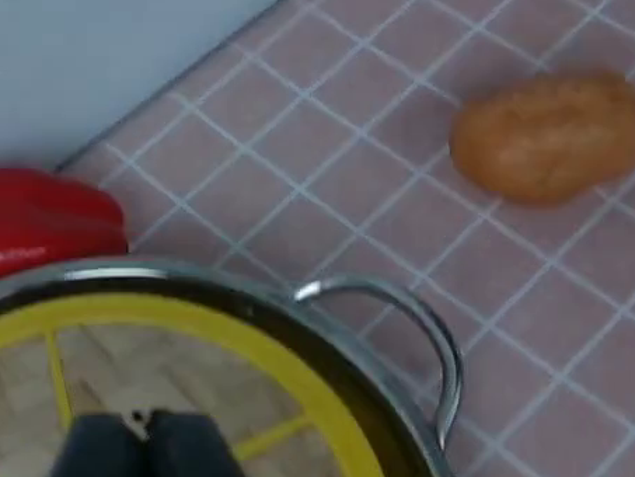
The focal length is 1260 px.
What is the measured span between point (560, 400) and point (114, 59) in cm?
25.7

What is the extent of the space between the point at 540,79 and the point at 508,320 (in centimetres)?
12.8

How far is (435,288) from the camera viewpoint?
61.6 centimetres

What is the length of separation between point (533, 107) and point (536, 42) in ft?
0.29

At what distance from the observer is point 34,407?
0.46 metres

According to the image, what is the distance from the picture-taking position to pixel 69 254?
54.3cm

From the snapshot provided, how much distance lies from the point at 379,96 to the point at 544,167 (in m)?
0.10

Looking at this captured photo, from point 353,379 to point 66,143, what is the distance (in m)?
0.22

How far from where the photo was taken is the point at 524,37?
69.9 centimetres

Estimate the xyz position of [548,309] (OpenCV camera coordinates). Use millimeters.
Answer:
(105, 32, 612)

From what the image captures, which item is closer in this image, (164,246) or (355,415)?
(355,415)

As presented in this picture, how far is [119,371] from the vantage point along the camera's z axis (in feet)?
1.54

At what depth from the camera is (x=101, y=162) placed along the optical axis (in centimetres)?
64.7

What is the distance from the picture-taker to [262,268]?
618mm

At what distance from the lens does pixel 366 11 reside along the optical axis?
2.321 feet

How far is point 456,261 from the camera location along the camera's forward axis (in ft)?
2.05

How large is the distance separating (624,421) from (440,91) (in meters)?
0.20

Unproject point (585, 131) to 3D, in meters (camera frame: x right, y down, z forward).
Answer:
(0.121, -0.050, 0.608)

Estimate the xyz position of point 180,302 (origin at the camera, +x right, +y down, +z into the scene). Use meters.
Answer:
(-0.053, 0.025, 0.494)
